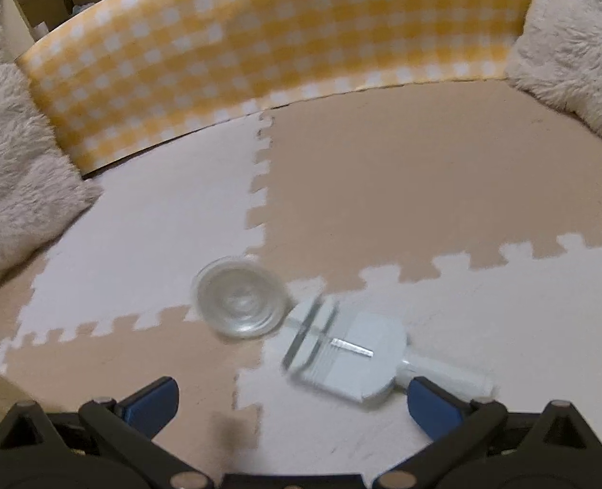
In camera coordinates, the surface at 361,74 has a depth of 40cm.
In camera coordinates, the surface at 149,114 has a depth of 42cm.
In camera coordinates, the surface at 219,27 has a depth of 33cm.
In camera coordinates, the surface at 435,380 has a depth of 15cm.
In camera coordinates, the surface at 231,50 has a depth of 36cm.
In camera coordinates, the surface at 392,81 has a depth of 40cm.
